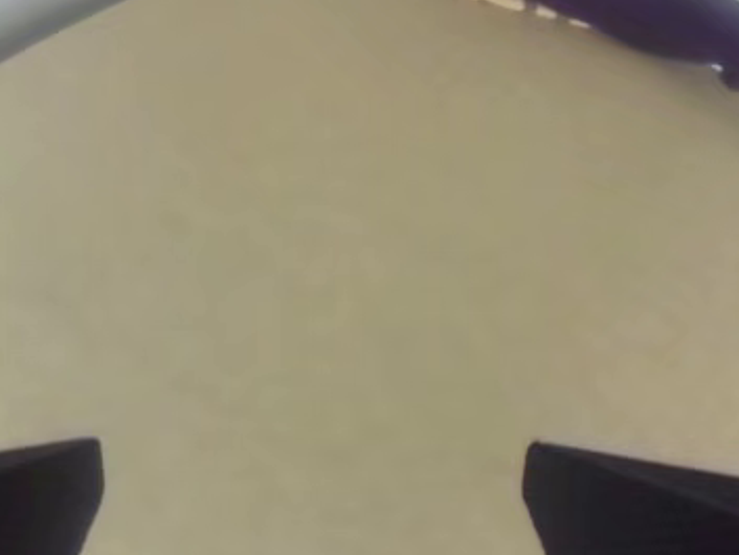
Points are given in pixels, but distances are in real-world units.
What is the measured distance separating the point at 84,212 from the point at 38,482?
0.804 feet

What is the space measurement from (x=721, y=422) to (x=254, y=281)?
0.228 m

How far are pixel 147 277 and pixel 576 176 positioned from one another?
0.238 metres

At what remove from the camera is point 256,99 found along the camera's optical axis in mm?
373

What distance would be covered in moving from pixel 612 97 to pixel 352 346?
0.900ft

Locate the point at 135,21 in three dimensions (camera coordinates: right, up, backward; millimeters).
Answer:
(-137, 153, -395)

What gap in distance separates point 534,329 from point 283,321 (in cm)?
11.3

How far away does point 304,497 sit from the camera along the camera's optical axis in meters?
0.252

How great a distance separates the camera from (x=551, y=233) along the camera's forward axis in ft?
1.183

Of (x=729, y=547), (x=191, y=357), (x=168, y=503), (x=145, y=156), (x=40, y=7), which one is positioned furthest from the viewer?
(x=40, y=7)

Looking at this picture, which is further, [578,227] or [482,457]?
[578,227]

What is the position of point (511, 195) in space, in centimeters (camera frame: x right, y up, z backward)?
(7.4, 4.2, -37.0)

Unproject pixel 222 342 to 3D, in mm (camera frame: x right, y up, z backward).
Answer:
(-58, -26, -282)

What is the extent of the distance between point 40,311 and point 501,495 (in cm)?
19.8

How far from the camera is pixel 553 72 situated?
452 mm

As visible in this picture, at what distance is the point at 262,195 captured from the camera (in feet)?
1.092

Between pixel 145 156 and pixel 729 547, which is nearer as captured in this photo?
pixel 729 547

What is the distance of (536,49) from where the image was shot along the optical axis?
0.464 meters

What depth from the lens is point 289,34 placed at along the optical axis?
0.415 meters

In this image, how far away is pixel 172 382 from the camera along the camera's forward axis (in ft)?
0.877

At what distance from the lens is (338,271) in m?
0.317

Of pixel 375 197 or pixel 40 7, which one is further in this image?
pixel 40 7

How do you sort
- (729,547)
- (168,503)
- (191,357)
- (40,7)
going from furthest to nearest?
(40,7), (191,357), (168,503), (729,547)
